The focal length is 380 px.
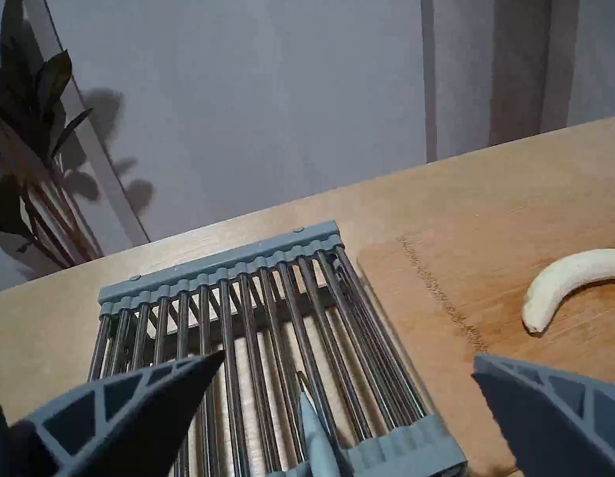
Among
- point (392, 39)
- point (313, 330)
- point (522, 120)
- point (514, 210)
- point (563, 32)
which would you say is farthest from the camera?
point (522, 120)

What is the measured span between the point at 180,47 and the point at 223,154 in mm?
438

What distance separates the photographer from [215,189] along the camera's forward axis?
171.8cm

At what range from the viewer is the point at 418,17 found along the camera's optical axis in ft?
4.38

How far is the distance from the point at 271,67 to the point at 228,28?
0.21 metres

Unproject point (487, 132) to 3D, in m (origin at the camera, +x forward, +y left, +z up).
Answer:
(1.860, -0.920, 0.555)

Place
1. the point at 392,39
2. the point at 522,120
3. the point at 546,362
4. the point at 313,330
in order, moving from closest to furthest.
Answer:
the point at 546,362
the point at 313,330
the point at 392,39
the point at 522,120

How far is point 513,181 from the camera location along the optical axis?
0.51 metres

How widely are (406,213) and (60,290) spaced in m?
0.47

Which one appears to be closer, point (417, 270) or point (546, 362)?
point (546, 362)

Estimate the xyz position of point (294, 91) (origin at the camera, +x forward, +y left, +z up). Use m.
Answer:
(1.560, 0.061, 0.600)

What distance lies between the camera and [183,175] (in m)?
1.66

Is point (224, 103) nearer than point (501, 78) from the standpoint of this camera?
Yes

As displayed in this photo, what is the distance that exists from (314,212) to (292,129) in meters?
1.19

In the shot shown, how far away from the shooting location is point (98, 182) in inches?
54.84

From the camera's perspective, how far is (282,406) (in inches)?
11.50

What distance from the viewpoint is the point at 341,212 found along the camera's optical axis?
52.5cm

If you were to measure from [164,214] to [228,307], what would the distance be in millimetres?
1553

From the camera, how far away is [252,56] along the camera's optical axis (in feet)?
4.80

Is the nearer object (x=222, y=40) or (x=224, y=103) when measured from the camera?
(x=222, y=40)

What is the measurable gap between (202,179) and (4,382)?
53.74 inches

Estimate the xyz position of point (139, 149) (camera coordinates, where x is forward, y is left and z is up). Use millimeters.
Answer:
(1557, 681, 358)

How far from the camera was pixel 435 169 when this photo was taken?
57.3 cm
